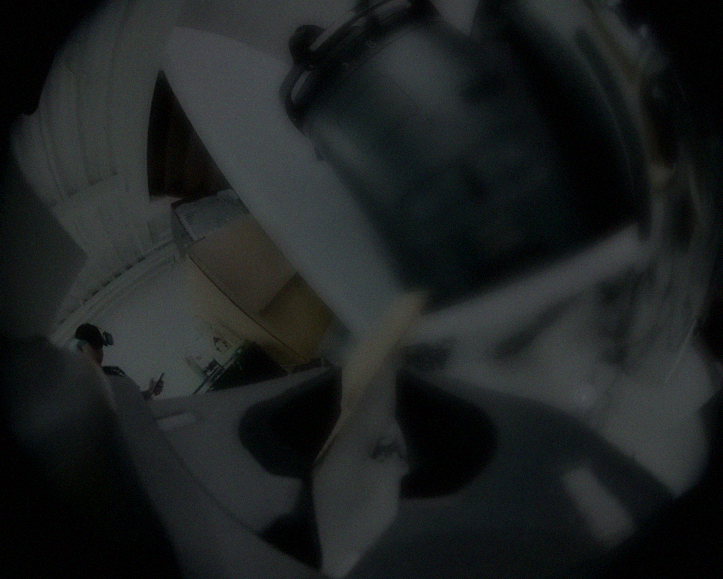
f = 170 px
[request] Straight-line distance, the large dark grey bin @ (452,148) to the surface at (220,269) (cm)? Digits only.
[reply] 60.7
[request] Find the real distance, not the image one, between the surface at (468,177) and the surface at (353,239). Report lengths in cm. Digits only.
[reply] 44.1
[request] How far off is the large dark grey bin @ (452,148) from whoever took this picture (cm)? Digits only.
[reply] 27.5
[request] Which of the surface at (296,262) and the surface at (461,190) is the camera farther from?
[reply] surface at (296,262)
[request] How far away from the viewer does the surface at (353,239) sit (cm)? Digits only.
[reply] 64.4
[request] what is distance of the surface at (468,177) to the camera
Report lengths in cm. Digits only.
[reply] 29.4
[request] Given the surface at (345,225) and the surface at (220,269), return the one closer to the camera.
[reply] surface at (220,269)
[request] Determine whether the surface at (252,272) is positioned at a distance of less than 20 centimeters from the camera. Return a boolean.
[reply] false
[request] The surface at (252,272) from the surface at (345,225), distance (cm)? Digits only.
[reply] 37.4
